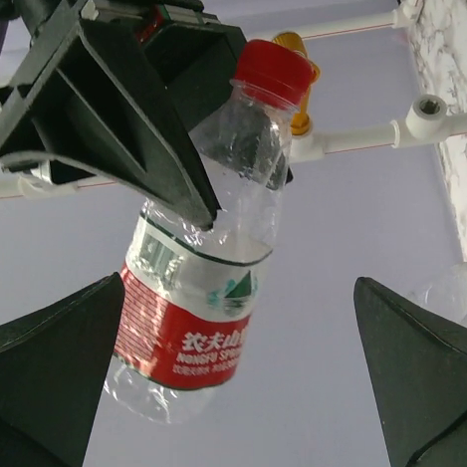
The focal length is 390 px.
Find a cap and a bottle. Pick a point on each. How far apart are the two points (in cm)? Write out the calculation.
Cap: at (271, 68), depth: about 15.3 cm
Bottle: at (191, 278), depth: about 15.8 cm
Offset across the image: about 8.9 cm
Depth offset = 15.8 - 15.3 = 0.5 cm
Total distance = sqrt(offset across the image^2 + depth offset^2) = sqrt(8.9^2 + 0.5^2) = 8.9 cm
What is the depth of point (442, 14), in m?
0.66
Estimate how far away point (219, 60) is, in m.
0.19
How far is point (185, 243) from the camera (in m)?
0.16
